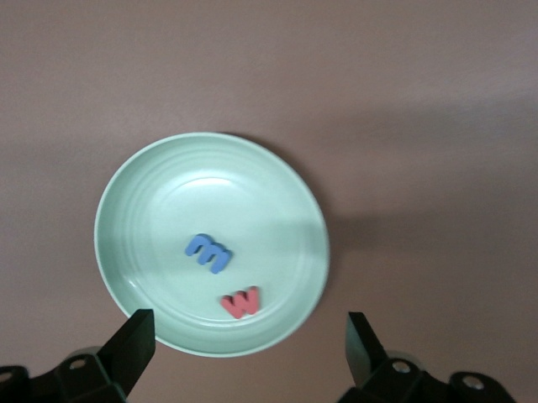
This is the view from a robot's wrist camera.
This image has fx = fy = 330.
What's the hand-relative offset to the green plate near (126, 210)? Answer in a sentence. The fingertips will meet the green plate after a gripper-frame move of 11.8 cm to the left, 4.7 cm up and 12.6 cm forward.
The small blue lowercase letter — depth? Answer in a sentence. By my estimate, the small blue lowercase letter is 28.9 cm from the camera.
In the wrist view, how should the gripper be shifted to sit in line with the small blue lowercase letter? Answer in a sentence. The lateral and vertical move bringing the gripper in line with the small blue lowercase letter is 4.6 cm to the left and 0.9 cm up.
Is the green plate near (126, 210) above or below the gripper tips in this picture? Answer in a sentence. In the picture, the green plate near (126, 210) is above the gripper tips.
